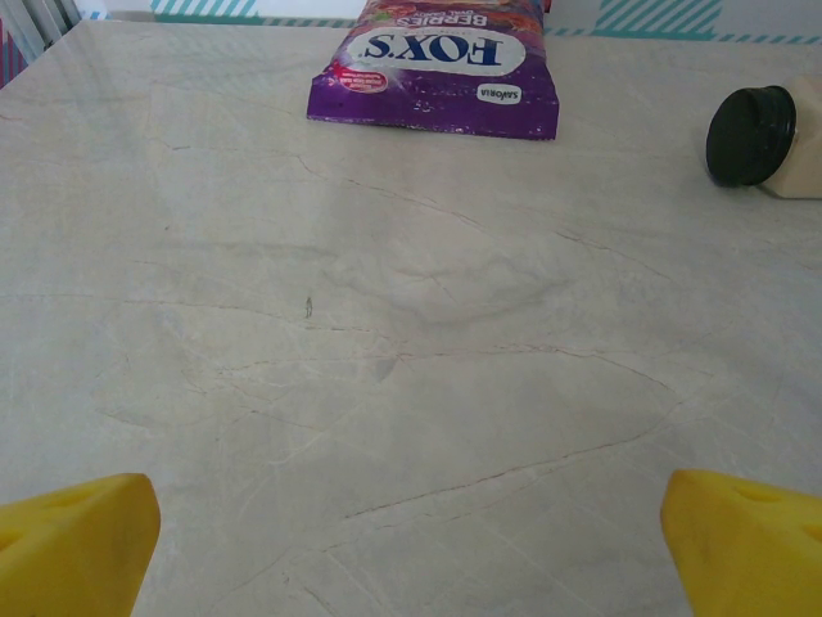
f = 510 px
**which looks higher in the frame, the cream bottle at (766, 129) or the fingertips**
In the frame, the cream bottle at (766, 129) appears higher than the fingertips.

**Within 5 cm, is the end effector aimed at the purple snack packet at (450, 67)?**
no

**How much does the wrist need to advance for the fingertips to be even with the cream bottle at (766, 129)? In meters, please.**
That'd be 0.164 m.

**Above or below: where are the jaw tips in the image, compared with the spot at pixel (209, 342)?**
In the image, the jaw tips are below the spot at pixel (209, 342).

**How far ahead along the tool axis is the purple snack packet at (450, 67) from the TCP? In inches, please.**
Approximately 9.3 in.

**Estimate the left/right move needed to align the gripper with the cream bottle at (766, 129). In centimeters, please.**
Probably 15.9 cm right.

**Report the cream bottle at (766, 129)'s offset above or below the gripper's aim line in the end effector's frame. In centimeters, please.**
You'd move 4.8 cm up.

